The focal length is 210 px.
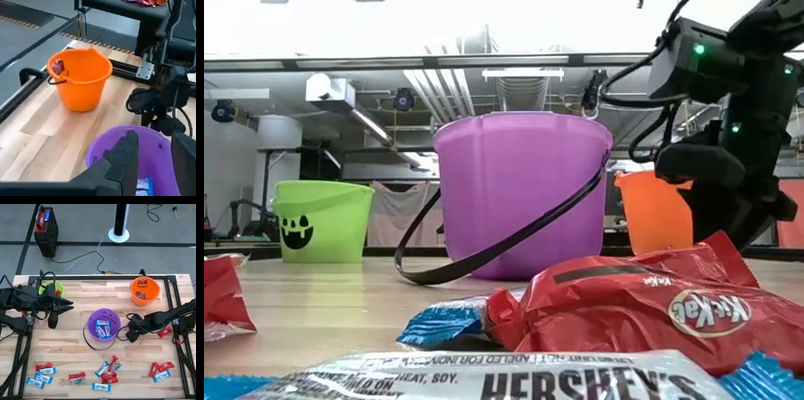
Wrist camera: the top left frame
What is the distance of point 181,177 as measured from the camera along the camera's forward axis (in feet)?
0.271

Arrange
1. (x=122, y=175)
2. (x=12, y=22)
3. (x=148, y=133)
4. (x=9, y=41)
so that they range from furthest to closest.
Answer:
(x=12, y=22), (x=9, y=41), (x=148, y=133), (x=122, y=175)

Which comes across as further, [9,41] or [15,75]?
[9,41]

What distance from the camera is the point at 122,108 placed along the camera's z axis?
2.096 ft

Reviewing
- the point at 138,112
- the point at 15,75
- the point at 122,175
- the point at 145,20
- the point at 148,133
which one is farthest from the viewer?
the point at 15,75

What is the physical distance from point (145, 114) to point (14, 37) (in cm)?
260.5

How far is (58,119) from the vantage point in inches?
23.44

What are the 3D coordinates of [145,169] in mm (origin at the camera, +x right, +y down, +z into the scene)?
(106, 163, 449)

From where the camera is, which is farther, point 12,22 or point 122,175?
point 12,22

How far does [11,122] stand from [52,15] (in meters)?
3.069

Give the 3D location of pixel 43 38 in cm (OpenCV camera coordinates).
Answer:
(-65.5, -74.4, 274.3)

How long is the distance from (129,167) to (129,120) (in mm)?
539

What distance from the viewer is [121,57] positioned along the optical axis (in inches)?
34.13

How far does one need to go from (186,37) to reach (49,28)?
9.202ft

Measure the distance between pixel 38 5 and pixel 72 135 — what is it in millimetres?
3545

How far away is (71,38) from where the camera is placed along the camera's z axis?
2801 millimetres

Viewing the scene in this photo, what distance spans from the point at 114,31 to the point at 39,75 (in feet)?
8.507

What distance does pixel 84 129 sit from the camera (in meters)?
0.573

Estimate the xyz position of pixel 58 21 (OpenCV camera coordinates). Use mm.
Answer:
(-558, -1123, 3181)

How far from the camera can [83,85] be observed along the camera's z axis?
0.517m

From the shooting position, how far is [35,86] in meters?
0.688

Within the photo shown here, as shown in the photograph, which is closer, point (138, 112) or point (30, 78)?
point (138, 112)

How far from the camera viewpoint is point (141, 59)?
2.818 ft
